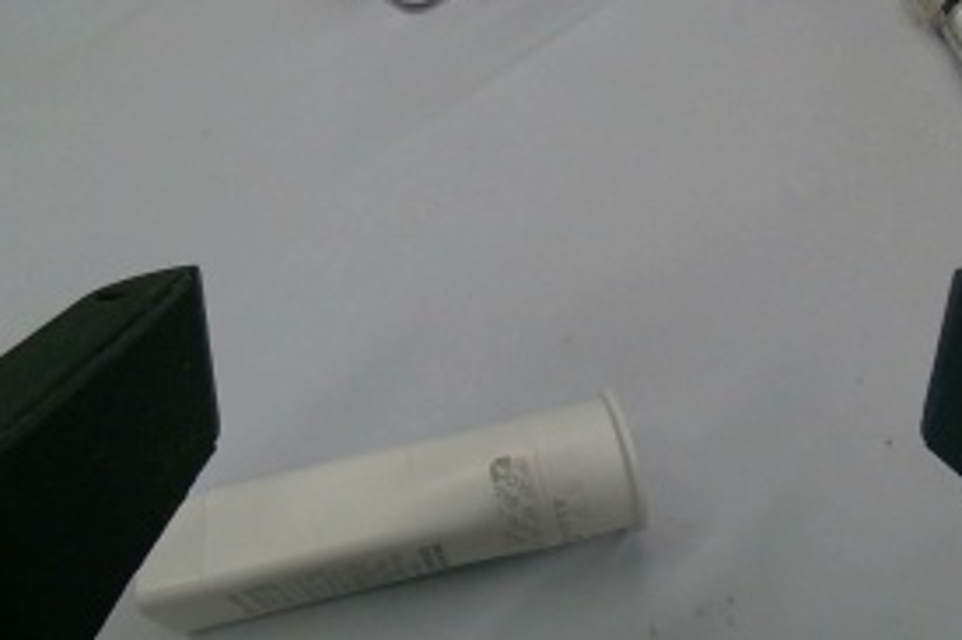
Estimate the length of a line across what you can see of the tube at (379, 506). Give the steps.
Actual size ≈ 2.3 cm
Opposite edges: (367, 455), (398, 581)
Apparent size = sqrt((398 - 367)^2 + (581 - 455)^2) = 130 px
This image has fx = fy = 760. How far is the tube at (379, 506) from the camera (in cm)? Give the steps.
Distance from the camera = focal length * actual size / apparent size = 760 * 2.3 / 130 = 13.4 cm
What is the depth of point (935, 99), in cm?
21.9
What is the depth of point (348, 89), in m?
0.24
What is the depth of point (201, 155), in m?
0.22
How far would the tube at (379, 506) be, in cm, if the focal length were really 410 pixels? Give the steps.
Distance from the camera = focal length * actual size / apparent size = 410 * 2.3 / 130 = 7.3 cm
